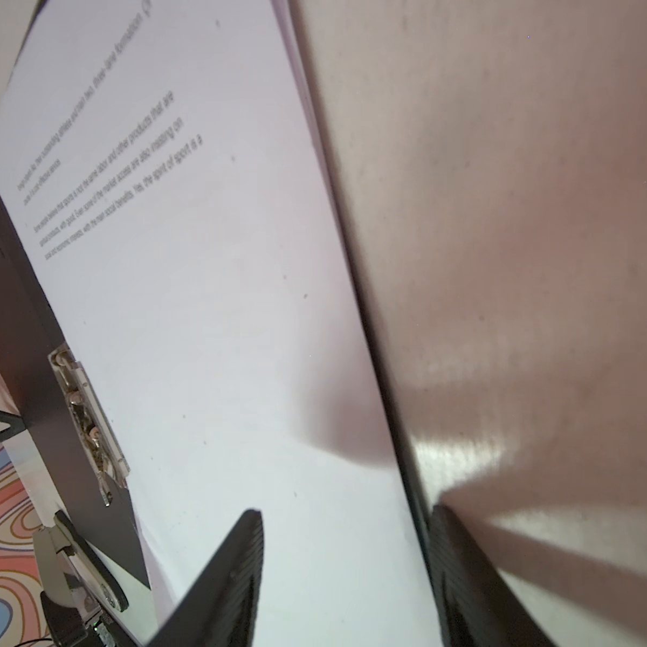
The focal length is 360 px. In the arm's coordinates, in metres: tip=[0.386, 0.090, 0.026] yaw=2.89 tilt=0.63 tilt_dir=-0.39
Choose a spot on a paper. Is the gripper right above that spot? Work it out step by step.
Paper: at (208, 308)
Spot straight below the gripper: (370, 488)
Offset right in the picture ≈ -0.061 m
Offset up in the picture ≈ 0.040 m
Picture right, in the arm's axes = (cos(yaw), sin(yaw)) = (cos(2.89), sin(2.89)) = (-0.969, 0.249)
Picture up, in the arm's axes = (-sin(yaw), cos(yaw)) = (-0.249, -0.969)
Move = offset right × picture right + offset up × picture up = -0.061 × (-0.969, 0.249) + 0.040 × (-0.249, -0.969) = (0.049, -0.054) m
Goal = tip + move = (0.386, 0.090) + (0.049, -0.054) = (0.435, 0.036) m
Length of the move = √(0.049² + (-0.054)²) = 0.073 m
Lined up (within 0.02 m)? 0.073 ≥ 0.02, so no
